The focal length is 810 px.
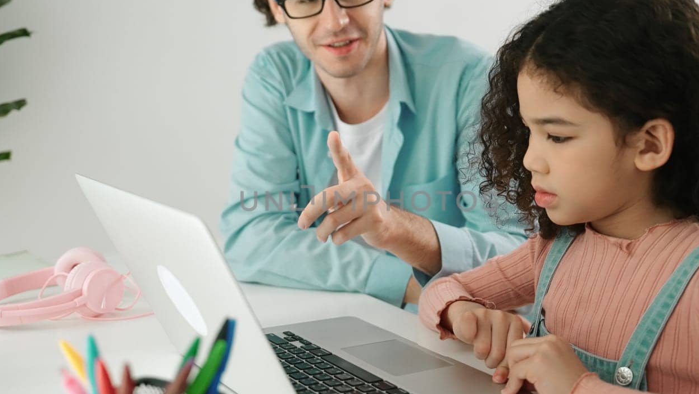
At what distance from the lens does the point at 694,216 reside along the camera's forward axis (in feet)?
2.87

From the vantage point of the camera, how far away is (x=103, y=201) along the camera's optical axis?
901 mm

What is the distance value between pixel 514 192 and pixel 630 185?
27 cm

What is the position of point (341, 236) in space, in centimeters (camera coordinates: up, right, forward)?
(-6, -1, 115)

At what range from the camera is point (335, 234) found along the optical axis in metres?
1.15

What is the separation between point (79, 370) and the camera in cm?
50

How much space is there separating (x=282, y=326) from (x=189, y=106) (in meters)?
1.42

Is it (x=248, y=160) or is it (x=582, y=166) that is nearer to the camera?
(x=582, y=166)

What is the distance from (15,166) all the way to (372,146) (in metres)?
1.06

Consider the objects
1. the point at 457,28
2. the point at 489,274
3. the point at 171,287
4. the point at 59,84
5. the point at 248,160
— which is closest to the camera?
the point at 171,287

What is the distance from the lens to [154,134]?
2.36 metres

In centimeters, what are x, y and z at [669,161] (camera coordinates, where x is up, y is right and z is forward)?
(4, 35, 87)

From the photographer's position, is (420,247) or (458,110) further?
(458,110)

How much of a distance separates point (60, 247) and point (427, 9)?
1353mm

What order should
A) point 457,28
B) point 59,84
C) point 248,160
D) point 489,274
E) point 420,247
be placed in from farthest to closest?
point 457,28
point 59,84
point 248,160
point 420,247
point 489,274

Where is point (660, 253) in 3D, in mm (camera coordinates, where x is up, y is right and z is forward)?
(-60, 332, 855)

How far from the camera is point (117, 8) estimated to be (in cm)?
224

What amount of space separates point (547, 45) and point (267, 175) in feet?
2.75

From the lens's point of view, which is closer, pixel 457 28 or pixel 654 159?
pixel 654 159

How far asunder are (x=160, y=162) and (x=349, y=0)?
1005 millimetres

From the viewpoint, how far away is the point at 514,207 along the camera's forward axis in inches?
55.1

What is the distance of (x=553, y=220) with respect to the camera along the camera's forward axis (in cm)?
91

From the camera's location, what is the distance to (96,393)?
468mm
